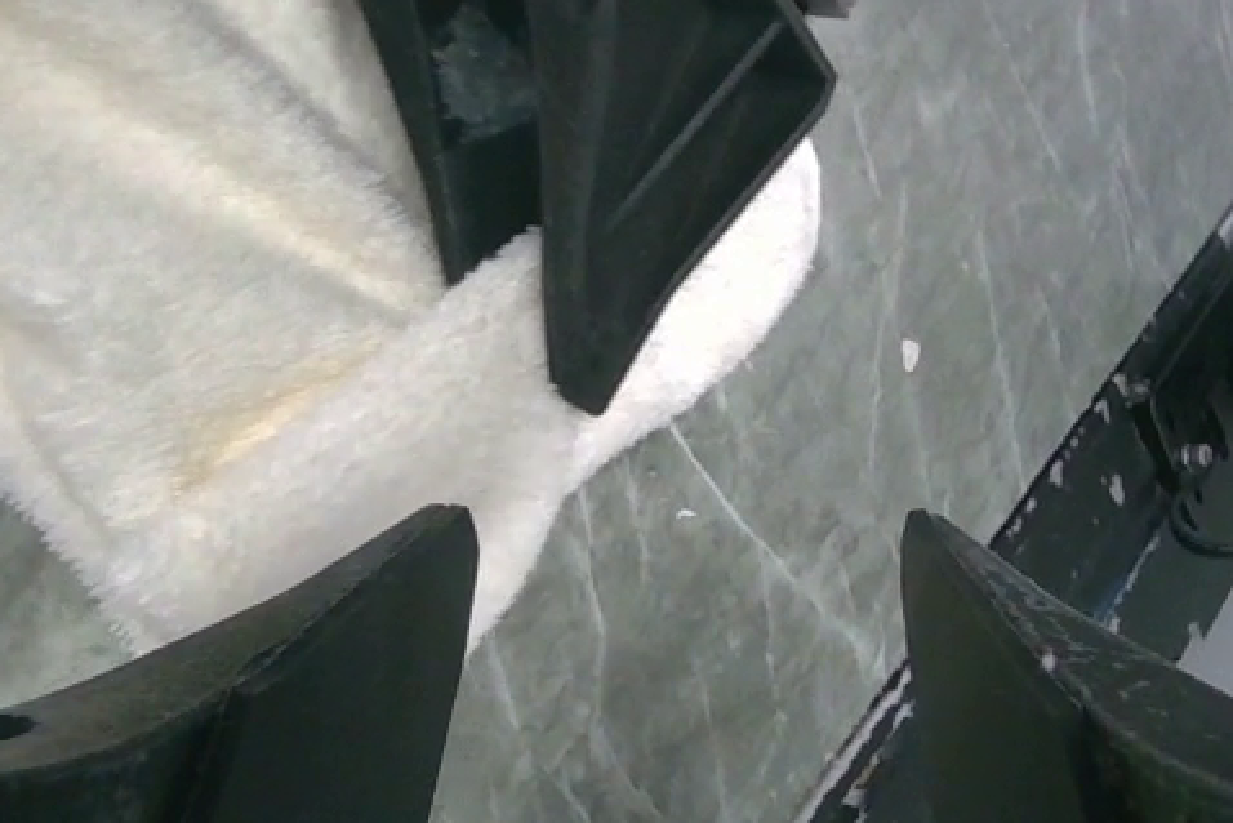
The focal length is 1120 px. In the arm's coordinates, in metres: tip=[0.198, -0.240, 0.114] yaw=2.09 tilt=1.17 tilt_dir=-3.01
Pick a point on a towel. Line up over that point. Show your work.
Towel: pixel (14, 45)
Where the gripper would land: (358, 533)
Gap right in the image ≈ -0.071 m
Gap up in the image ≈ 0.075 m
Image right, in the arm's axes = (cos(yaw), sin(yaw)) = (cos(2.09), sin(2.09)) = (-0.496, 0.868)
Image up, in the arm's axes = (-sin(yaw), cos(yaw)) = (-0.868, -0.496)
Move = gap right · image right + gap up · image up = -0.071 · (-0.496, 0.868) + 0.075 · (-0.868, -0.496) = (-0.030, -0.099) m
Target = tip + move = (0.198, -0.240) + (-0.030, -0.099) = (0.168, -0.339) m
Length of the move = √((-0.030)² + (-0.099)²) = 0.103 m
Lined up before the move (within 0.02 m)? 0.103 ≥ 0.02, so no
